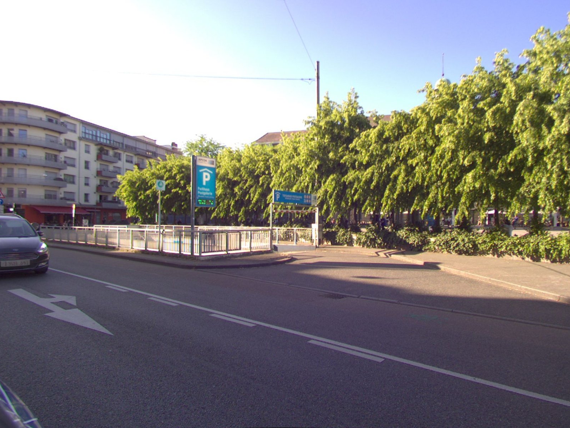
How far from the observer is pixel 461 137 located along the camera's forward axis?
1307cm

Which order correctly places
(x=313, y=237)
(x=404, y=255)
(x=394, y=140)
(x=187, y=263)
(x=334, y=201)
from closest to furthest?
1. (x=187, y=263)
2. (x=404, y=255)
3. (x=394, y=140)
4. (x=334, y=201)
5. (x=313, y=237)

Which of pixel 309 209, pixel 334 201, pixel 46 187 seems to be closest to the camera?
pixel 334 201

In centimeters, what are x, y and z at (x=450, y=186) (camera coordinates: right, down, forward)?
(672, -110, 1444)

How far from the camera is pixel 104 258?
15.9 meters

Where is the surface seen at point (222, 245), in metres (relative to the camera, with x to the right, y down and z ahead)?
(-2.49, 1.24, 14.19)

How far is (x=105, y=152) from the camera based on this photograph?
67.3 meters

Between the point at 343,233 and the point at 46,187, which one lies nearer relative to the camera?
the point at 343,233

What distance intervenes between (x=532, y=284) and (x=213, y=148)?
4944cm

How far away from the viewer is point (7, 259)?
9533 millimetres

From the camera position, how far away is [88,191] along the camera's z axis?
6257cm

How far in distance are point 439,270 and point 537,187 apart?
4503 millimetres

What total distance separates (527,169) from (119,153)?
70.5 meters

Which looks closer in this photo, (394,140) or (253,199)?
(394,140)

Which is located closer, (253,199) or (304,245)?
(304,245)

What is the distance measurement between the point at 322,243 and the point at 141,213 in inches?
856

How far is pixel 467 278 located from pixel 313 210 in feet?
39.9

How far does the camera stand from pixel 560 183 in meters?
11.1

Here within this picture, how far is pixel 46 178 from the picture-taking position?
4698cm

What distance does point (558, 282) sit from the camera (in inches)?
336

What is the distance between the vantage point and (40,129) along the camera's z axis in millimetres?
53287

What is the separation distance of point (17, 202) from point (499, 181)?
2339 inches

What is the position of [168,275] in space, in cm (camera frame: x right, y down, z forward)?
(-345, 178, 1056)
